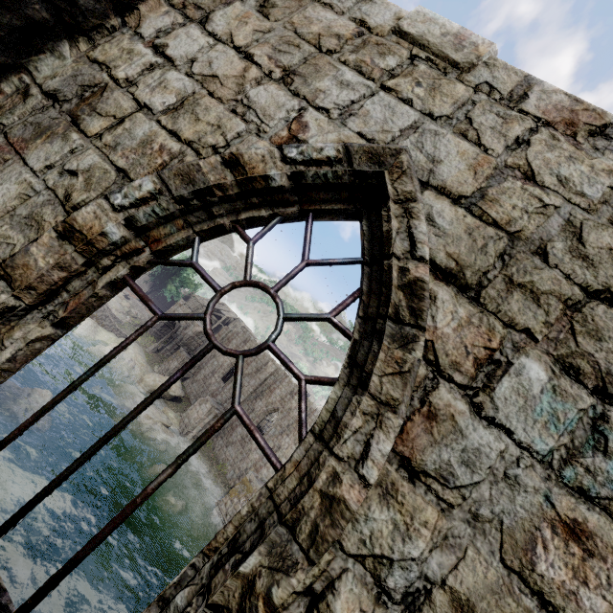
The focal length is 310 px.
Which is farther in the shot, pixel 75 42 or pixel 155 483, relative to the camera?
pixel 75 42

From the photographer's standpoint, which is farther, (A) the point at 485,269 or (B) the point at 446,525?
(A) the point at 485,269

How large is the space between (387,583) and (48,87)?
364 cm

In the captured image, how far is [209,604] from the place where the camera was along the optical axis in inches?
45.4

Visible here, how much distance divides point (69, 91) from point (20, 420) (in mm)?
20575

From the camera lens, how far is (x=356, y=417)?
4.43 feet

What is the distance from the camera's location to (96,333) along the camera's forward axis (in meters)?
32.4

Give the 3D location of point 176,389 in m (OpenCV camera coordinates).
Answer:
(-13.27, 8.47, 31.33)

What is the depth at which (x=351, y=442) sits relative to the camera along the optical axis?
4.38 ft

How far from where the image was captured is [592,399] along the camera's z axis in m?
1.35

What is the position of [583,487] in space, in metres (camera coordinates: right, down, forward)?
(1.13, 0.73, 1.25)

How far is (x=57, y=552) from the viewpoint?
1265 centimetres

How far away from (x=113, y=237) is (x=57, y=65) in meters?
1.71

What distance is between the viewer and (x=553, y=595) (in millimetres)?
1136

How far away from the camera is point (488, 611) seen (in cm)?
113

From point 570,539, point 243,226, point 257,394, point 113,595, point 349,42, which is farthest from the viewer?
point 257,394

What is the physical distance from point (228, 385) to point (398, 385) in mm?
34240

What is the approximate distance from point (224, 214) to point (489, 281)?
5.20 ft

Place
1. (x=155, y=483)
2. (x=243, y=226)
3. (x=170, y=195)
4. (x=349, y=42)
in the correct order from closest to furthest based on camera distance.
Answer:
1. (x=155, y=483)
2. (x=170, y=195)
3. (x=243, y=226)
4. (x=349, y=42)

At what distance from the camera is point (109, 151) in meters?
2.01

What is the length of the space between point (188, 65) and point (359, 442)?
2779 mm

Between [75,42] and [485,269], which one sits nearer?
[485,269]

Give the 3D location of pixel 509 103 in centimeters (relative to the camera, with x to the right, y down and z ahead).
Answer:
(131, -131, 197)
